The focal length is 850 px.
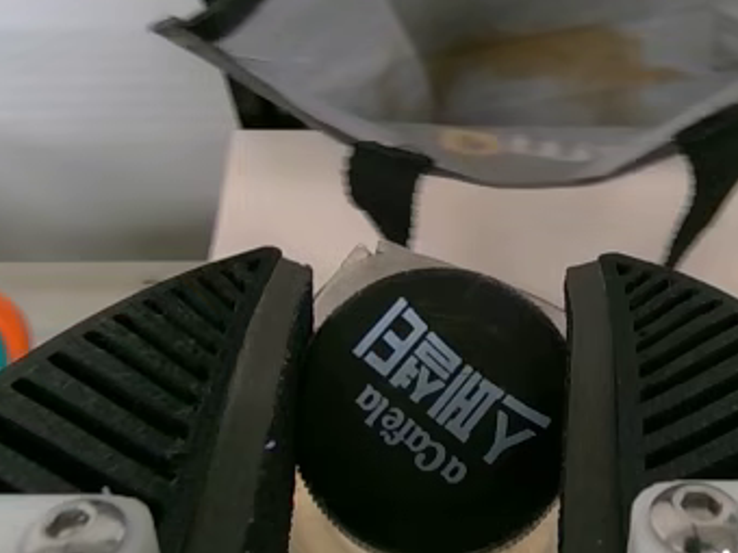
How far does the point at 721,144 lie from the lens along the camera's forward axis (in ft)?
0.814

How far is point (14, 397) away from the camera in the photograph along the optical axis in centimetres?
9.5

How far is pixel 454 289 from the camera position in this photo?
116mm

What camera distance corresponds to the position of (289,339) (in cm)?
10.8

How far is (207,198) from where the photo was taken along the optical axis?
2.811 feet

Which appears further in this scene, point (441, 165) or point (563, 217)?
point (563, 217)

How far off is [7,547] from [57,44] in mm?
679

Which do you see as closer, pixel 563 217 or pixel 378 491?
pixel 378 491

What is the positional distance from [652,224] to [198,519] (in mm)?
407

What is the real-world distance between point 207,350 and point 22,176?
79.3 centimetres

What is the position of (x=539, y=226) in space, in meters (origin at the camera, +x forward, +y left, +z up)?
(0.454, -0.093, 0.027)

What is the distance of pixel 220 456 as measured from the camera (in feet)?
0.292

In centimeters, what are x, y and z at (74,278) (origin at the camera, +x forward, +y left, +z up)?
(63.1, 20.3, 0.0)

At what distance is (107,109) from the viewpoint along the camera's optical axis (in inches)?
29.46

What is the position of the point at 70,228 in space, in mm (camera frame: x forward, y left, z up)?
(907, 297, 51)

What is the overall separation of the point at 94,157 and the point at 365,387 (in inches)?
29.33

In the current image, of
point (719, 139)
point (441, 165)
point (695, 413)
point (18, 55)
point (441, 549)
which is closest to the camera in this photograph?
point (695, 413)

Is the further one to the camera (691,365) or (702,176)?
(702,176)

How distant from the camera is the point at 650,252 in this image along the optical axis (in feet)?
1.442

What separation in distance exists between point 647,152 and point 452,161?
0.066m

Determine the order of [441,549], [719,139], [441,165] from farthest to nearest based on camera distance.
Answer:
[441,165] > [719,139] > [441,549]

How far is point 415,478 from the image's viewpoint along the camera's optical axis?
111 millimetres
